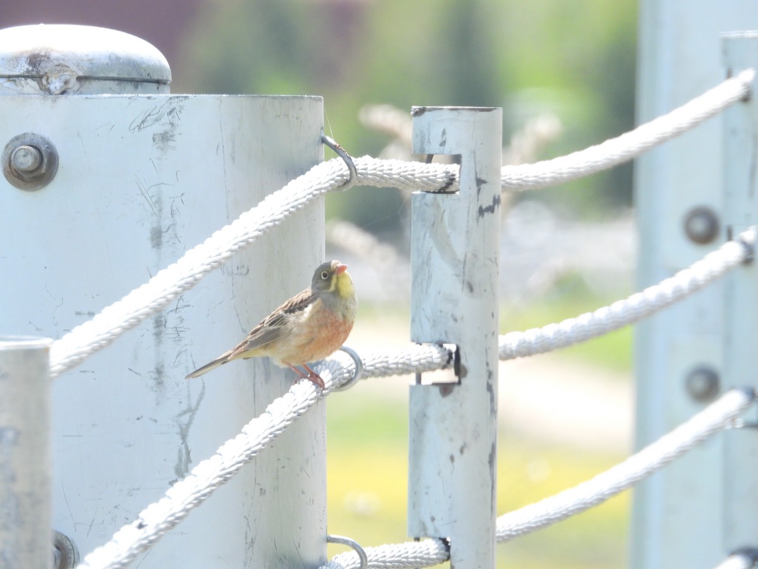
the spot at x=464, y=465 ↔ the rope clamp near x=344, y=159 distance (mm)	243
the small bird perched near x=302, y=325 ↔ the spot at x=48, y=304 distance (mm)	274
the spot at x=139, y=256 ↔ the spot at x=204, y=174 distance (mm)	70
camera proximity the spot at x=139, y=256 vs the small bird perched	spot at x=139, y=256
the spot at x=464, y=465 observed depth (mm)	1211
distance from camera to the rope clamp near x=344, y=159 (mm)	1171
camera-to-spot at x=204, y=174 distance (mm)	1102
